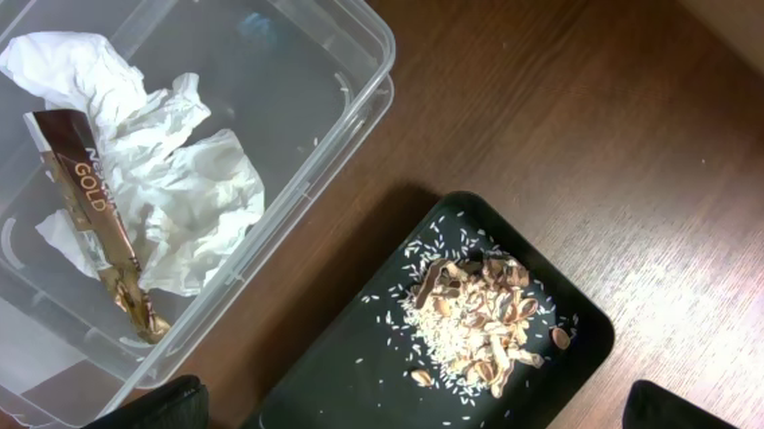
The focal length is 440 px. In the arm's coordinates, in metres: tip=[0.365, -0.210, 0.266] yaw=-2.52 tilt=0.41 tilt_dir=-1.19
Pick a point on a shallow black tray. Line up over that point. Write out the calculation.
Shallow black tray: pixel (343, 408)
Where the gripper would land: (381, 273)
Error right in the image ≈ -0.030 m
Error up in the image ≈ -0.116 m
Image right, in the arm's axes = (cos(yaw), sin(yaw)) = (cos(-2.52), sin(-2.52)) = (-0.813, -0.582)
Image up, in the arm's axes = (-sin(yaw), cos(yaw)) = (0.582, -0.813)
Move = error right × image right + error up × image up = -0.030 × (-0.813, -0.582) + (-0.116) × (0.582, -0.813) = (-0.043, 0.112) m
New position = tip + move = (0.365, -0.210) + (-0.043, 0.112) = (0.322, -0.098) m
Distance to move = √((-0.043)² + 0.112²) = 0.120 m
Lined up to begin with (within 0.02 m)? 0.120 ≥ 0.02, so no
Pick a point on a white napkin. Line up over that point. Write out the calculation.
White napkin: pixel (188, 192)
Where the gripper would land: (381, 273)
Error right in the image ≈ -0.144 m
Error up in the image ≈ 0.062 m
Image right, in the arm's axes = (cos(yaw), sin(yaw)) = (cos(-2.52), sin(-2.52)) = (-0.813, -0.582)
Image up, in the arm's axes = (-sin(yaw), cos(yaw)) = (0.582, -0.813)
Move = error right × image right + error up × image up = -0.144 × (-0.813, -0.582) + 0.062 × (0.582, -0.813) = (0.153, 0.033) m
New position = tip + move = (0.365, -0.210) + (0.153, 0.033) = (0.518, -0.177) m
Distance to move = √(0.153² + 0.033²) = 0.157 m
Lined up to begin with (within 0.02 m)? 0.157 ≥ 0.02, so no
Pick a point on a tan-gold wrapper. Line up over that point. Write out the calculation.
Tan-gold wrapper: pixel (59, 128)
Where the gripper would land: (381, 273)
Error right in the image ≈ -0.207 m
Error up in the image ≈ 0.099 m
Image right, in the arm's axes = (cos(yaw), sin(yaw)) = (cos(-2.52), sin(-2.52)) = (-0.813, -0.582)
Image up, in the arm's axes = (-sin(yaw), cos(yaw)) = (0.582, -0.813)
Move = error right × image right + error up × image up = -0.207 × (-0.813, -0.582) + 0.099 × (0.582, -0.813) = (0.226, 0.040) m
New position = tip + move = (0.365, -0.210) + (0.226, 0.040) = (0.591, -0.170) m
Distance to move = √(0.226² + 0.040²) = 0.230 m
Lined up to begin with (within 0.02 m)? 0.230 ≥ 0.02, so no
